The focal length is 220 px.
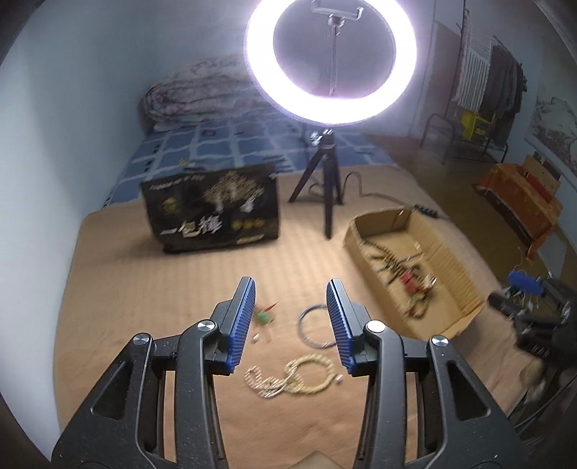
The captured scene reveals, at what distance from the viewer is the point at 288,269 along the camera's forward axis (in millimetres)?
379

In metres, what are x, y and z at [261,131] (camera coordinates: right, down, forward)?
(-0.112, -0.398, 0.855)

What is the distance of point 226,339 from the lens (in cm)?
7.4

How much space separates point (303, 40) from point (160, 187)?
31.8 cm

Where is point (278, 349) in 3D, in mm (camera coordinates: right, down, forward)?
(-14, 170, 279)

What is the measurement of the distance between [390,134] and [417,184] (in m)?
1.555

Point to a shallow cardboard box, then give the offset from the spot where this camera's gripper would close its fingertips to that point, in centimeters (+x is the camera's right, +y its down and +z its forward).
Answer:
[465, 289], offset (32.2, 7.7, 16.8)

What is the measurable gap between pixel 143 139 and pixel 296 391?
1.144m

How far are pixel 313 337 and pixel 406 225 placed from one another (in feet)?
1.022

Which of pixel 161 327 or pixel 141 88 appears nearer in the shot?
pixel 161 327

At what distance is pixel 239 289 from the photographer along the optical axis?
0.107 meters

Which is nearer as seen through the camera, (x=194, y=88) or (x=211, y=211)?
(x=211, y=211)

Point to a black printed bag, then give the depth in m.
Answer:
(212, 209), 0.362 m

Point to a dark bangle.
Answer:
(307, 327)

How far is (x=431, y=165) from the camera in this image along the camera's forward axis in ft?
4.786

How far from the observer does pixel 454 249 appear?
0.421 metres

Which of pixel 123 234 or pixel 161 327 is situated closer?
pixel 161 327

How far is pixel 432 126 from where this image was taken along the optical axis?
5.008ft

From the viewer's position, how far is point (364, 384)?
0.240 meters

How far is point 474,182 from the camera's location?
1367mm

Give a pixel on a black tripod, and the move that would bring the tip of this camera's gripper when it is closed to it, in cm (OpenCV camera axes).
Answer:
[328, 182], offset (7.2, -11.9, 26.8)
